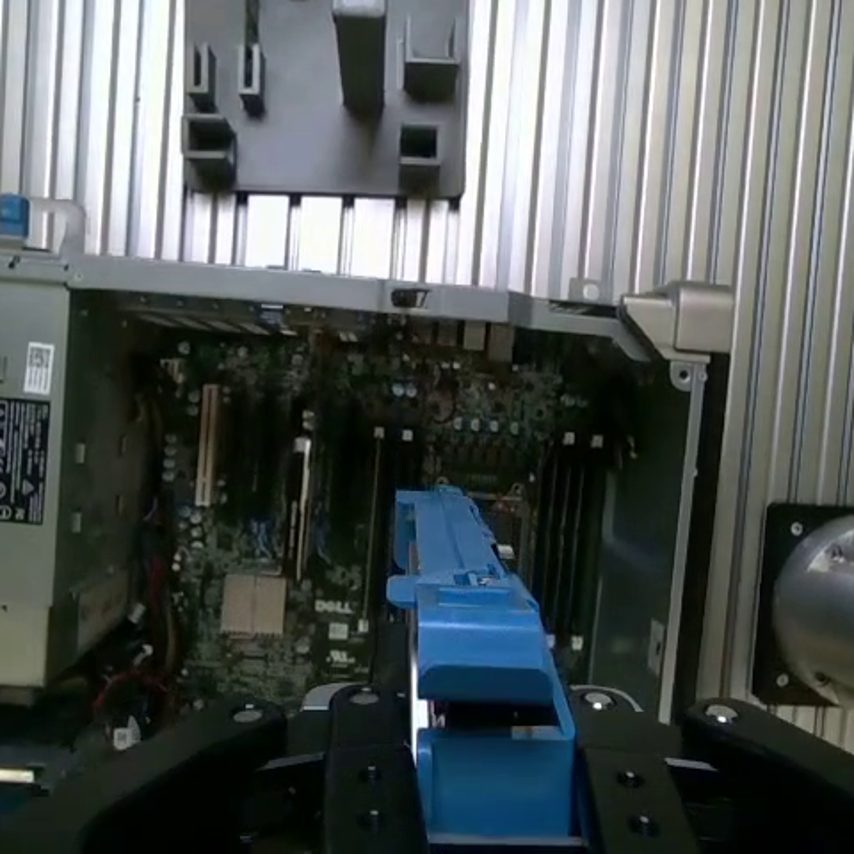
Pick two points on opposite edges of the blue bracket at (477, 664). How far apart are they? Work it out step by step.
Actual size ~ 2.1 cm
Endpoints: (417, 675), (550, 653)
Size in the image = sqrt((550 - 417)**2 + (675 - 653)**2) = 135 px
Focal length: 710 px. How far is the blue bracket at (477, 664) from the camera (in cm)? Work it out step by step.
Depth = focal length * actual size / size in the image = 710 * 2.1 / 135 = 11.0 cm
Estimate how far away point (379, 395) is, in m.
0.510
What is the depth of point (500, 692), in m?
0.106
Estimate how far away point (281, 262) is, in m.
0.521
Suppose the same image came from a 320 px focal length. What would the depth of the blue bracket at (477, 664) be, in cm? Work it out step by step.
Depth = focal length * actual size / size in the image = 320 * 2.1 / 135 = 5.0 cm
